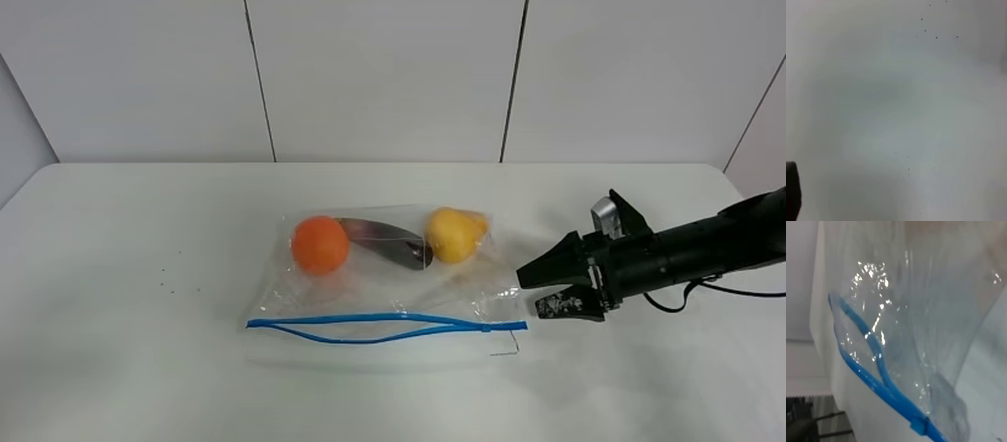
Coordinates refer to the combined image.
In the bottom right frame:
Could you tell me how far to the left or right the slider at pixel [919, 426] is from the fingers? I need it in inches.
0.4 inches to the left
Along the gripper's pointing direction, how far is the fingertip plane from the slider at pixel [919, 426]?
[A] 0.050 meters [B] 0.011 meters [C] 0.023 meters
[A] 0.050 meters
